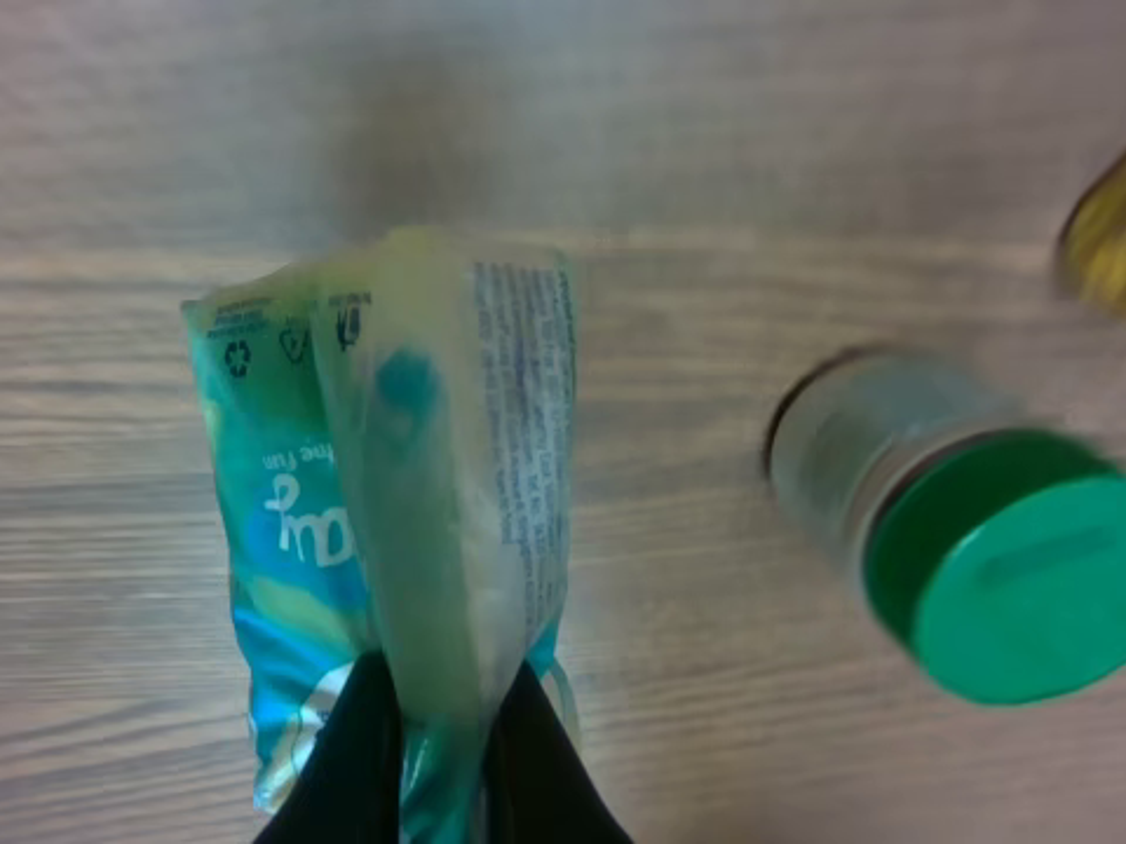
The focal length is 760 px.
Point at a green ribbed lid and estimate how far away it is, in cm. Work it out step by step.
Pixel: (1028, 559)
Edges: (928, 466), (1124, 662)
Apparent size = sqrt((1124 - 928)^2 + (662 - 466)^2) = 277 px
Actual size: about 6.6 cm
Depth = focal length * actual size / apparent size = 760 * 6.6 / 277 = 18.1 cm
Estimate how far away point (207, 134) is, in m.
0.20
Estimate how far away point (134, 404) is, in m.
0.22
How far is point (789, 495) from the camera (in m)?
0.24
